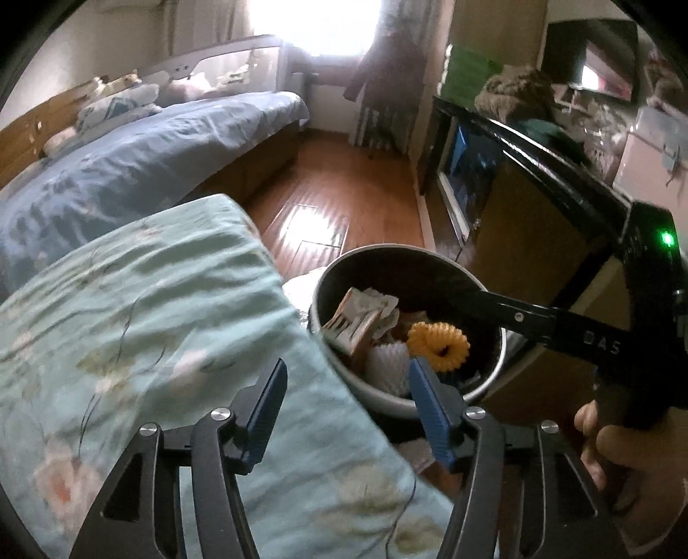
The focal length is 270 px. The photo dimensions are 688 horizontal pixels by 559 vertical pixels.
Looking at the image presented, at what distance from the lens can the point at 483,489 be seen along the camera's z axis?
0.046 metres

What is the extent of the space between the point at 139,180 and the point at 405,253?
0.546 meters

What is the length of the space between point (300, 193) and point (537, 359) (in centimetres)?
122.6

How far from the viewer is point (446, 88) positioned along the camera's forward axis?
37.15 inches

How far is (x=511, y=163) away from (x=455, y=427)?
21.13 inches

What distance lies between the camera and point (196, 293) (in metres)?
0.195

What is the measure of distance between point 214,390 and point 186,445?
0.093m

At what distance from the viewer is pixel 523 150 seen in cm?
36.4

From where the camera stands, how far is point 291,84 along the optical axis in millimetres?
1295

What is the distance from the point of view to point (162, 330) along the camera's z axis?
16.8 cm

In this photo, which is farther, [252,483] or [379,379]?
[379,379]

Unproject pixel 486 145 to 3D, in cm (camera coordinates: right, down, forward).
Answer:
(35.6, -39.6, 56.1)

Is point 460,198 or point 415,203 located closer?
point 460,198

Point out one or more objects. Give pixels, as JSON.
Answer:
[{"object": "white foam net sleeve", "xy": [389, 366]}, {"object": "yellow ribbed ring", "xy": [437, 344]}]

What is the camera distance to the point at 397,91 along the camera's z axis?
1.368 m

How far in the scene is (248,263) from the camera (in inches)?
8.82

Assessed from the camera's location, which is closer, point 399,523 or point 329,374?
point 399,523

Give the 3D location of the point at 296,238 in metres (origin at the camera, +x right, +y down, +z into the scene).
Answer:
(-0.203, -0.228, 1.014)
